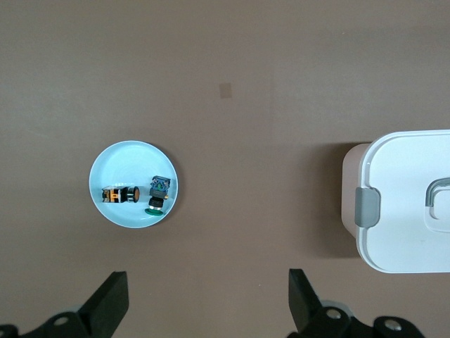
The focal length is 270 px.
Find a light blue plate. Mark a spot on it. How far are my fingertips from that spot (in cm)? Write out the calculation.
Where the fingertips would meet: pixel (210, 275), depth ≈ 16.4 cm
Light blue plate: pixel (133, 159), depth ≈ 57.0 cm
Ahead = object depth − fingertip depth = 57.0 − 16.4 = 40.6 cm
Right of the fingertips ≈ -18.7 cm
Down from the fingertips ≈ -8.9 cm
Straight-line distance = √(ahead² + right² + down²) = √(40.6² + (-18.7)² + (-8.9)²) = 45.6 cm
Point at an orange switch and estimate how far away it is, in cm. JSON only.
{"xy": [118, 195], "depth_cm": 54.4}
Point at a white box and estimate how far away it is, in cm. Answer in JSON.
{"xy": [408, 204], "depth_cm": 43.1}
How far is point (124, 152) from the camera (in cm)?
56.7
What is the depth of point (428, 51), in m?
0.549
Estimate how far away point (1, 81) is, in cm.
55.1
